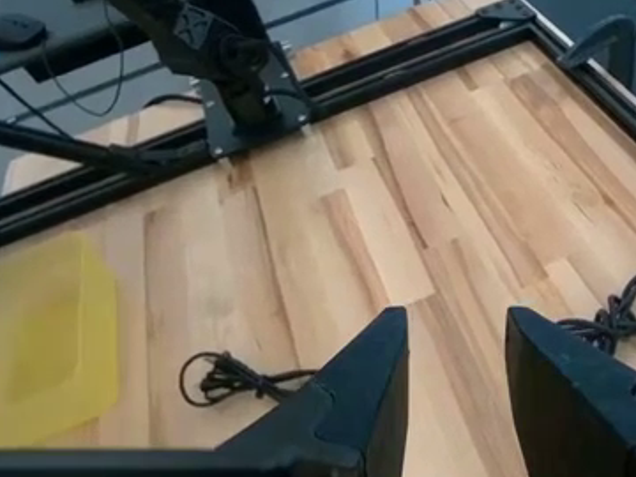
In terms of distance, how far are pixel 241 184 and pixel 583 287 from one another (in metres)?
0.405

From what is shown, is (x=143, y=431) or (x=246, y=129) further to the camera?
(x=246, y=129)

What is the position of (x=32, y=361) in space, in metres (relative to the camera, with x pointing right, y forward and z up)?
(-0.275, 0.618, -0.120)

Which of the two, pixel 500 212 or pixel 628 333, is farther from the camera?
pixel 500 212

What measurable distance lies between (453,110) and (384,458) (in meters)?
0.643

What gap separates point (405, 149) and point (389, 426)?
0.597 metres

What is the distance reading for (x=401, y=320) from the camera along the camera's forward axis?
0.099 metres

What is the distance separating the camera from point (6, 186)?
2.761 feet

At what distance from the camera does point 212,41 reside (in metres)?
0.621

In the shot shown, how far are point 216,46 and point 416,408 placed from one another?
1.371 feet

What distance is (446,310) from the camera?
1.637 ft

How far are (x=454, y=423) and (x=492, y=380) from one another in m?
0.045

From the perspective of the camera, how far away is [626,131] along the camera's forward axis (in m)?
0.560

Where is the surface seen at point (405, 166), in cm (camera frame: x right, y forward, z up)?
(9.8, 63.2, 7.9)

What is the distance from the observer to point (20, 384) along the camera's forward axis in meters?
0.603

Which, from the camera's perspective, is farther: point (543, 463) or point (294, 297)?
point (294, 297)

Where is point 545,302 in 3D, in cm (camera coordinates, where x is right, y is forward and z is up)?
(19.3, 47.0, -5.5)

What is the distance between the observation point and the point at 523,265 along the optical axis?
500mm

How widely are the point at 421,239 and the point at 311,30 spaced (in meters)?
2.189

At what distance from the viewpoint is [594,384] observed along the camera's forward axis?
0.070 m

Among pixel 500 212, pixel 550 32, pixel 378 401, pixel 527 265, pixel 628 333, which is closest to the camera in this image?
pixel 378 401

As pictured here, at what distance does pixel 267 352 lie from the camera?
0.533 meters

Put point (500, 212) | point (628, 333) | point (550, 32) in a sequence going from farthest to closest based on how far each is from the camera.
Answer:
point (550, 32) > point (500, 212) > point (628, 333)
